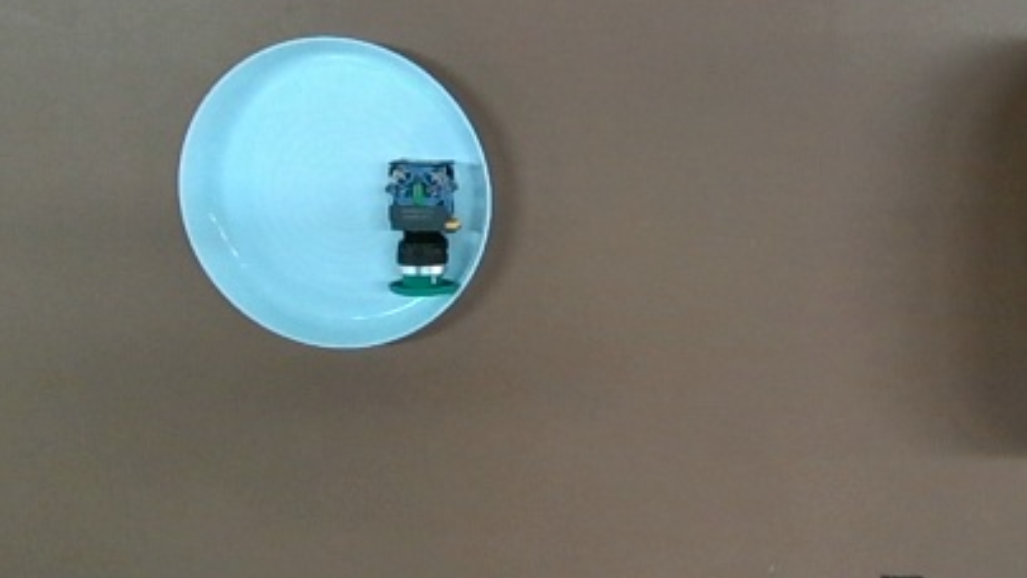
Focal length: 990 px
(1) Would the blue plate make it through a 3in-wide passage? Return a boolean.
Solution: False
(2) How far does the blue plate lie from the point of view of this shot? Report lengths in inches. Reply in plain English.
Solution: Somewhere near 23.1in.
